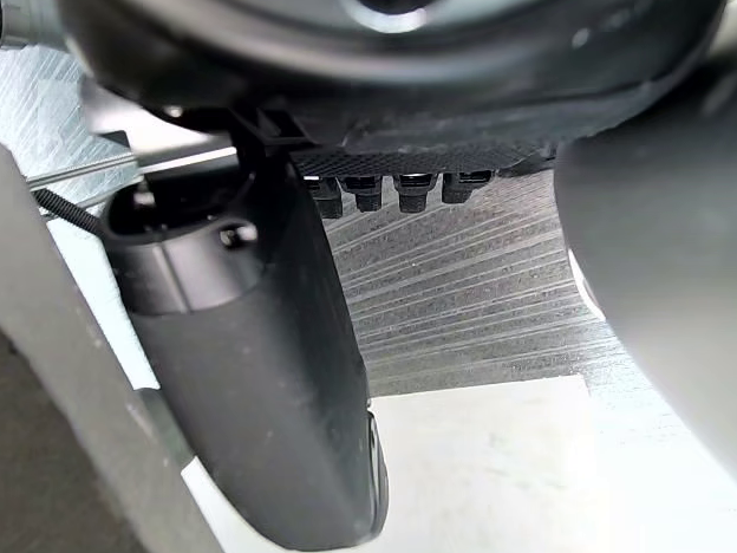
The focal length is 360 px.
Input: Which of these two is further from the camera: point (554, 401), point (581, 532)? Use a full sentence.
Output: Between point (554, 401) and point (581, 532), the more distant from the lens is point (554, 401).
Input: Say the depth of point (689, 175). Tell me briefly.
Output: By my estimate, point (689, 175) is 76 millimeters from the camera.
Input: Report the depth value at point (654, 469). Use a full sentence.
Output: In this image, the depth of point (654, 469) is roughly 618 millimeters.
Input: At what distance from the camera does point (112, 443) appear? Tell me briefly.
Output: Along the camera's viewing axis, point (112, 443) is 163 millimeters out.
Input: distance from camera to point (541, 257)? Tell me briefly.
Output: The image puts point (541, 257) at a depth of 587 millimeters.
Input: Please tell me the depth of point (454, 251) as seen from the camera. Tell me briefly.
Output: The range from the camera to point (454, 251) is 642 millimeters.
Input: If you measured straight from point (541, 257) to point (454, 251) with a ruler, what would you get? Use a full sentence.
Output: Measured in 3D, the distance from point (541, 257) to point (454, 251) is 144 millimeters.
